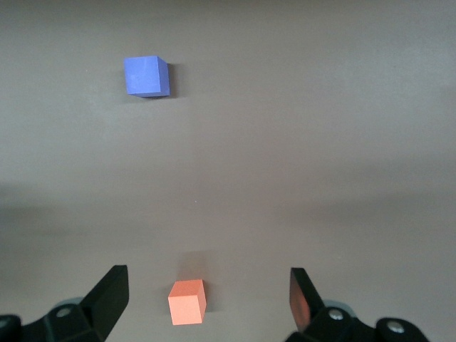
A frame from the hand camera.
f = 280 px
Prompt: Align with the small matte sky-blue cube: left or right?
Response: left

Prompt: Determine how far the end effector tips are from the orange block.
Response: 43 cm

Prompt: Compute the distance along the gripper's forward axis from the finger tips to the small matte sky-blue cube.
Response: 33 cm

